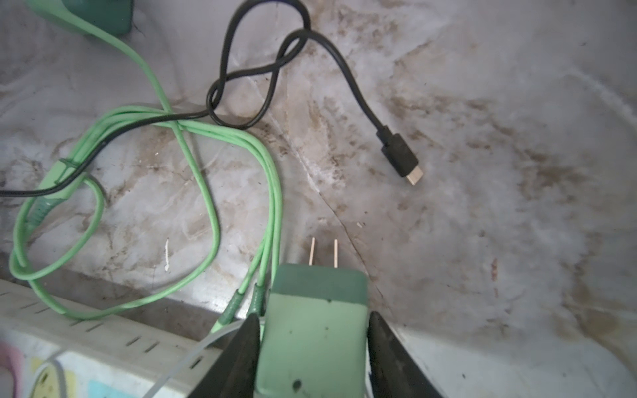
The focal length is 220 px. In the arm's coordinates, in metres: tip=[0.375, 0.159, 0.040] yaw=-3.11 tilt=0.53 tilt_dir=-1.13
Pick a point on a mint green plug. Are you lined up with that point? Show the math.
Mint green plug: at (312, 337)
Where the gripper would land: (314, 324)
Error right in the picture ≈ 0.001 m
Error up in the picture ≈ 0.002 m
Picture right, in the arm's axes = (cos(yaw), sin(yaw)) = (cos(-3.11), sin(-3.11)) = (-1.000, -0.032)
Picture up, in the arm's axes = (-sin(yaw), cos(yaw)) = (0.032, -1.000)
Move = error right · picture right + error up · picture up = 0.001 · (-1.000, -0.032) + 0.002 · (0.032, -1.000) = (-0.001, -0.002) m
Target = tip + move = (0.375, 0.159) + (-0.001, -0.002) = (0.374, 0.157) m
Length of the move = √((-0.001)² + (-0.002)²) = 0.002 m
Lined up (within 0.02 m)? 0.002 < 0.02, so yes
